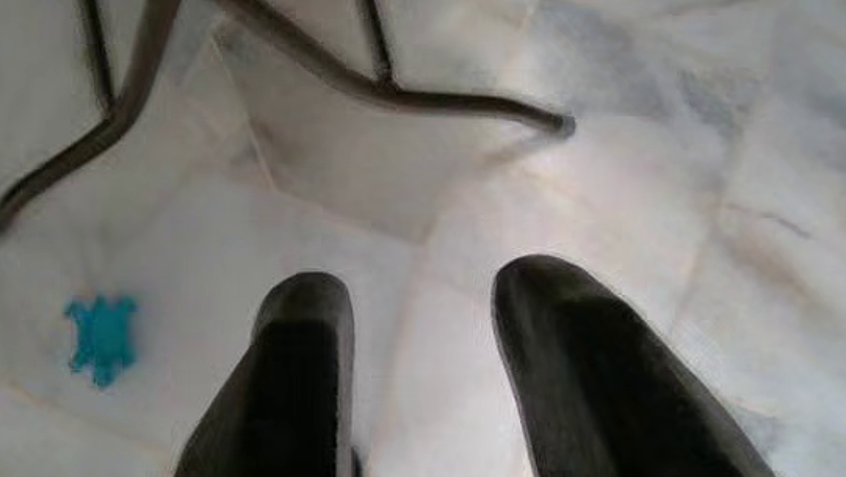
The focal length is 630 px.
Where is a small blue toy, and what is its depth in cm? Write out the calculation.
Location: (105, 349)
Edge pixels: (100, 297), (100, 386)
Apparent size = 386 - 297 = 89 px
True size ≈ 9.1 cm
Distance from the camera = focal length × true size / apparent size = 630 × 9.1 / 89 = 64.4 cm
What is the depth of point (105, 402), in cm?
64.3
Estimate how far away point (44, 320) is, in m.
0.658
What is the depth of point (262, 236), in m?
0.675
